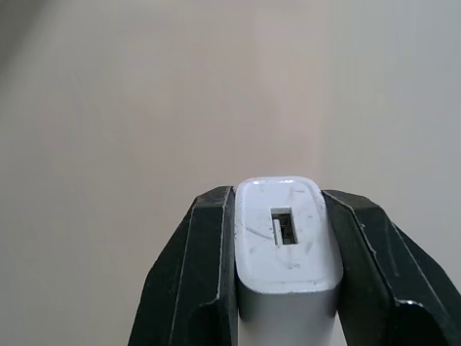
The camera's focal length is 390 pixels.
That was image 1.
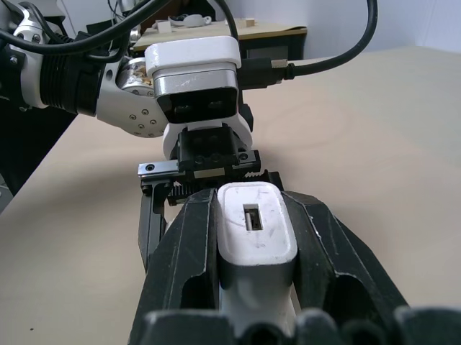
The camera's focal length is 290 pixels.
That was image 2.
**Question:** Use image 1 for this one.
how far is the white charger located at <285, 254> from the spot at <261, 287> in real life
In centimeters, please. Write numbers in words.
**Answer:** One centimetre.

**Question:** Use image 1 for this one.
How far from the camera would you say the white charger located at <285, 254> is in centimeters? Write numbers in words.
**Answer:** Eight centimetres.

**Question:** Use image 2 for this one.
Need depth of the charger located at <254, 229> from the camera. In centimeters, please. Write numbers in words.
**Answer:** Nine centimetres.

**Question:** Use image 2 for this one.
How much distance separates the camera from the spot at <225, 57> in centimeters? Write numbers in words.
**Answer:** Fourteen centimetres.

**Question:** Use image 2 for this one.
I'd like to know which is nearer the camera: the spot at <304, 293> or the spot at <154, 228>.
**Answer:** The spot at <304, 293>.

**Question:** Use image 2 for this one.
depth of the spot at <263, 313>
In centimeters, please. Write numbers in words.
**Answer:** Nine centimetres.

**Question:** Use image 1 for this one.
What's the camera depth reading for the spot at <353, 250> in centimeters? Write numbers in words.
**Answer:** Seven centimetres.

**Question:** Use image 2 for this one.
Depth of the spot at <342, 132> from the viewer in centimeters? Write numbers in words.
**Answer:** Thirty-four centimetres.

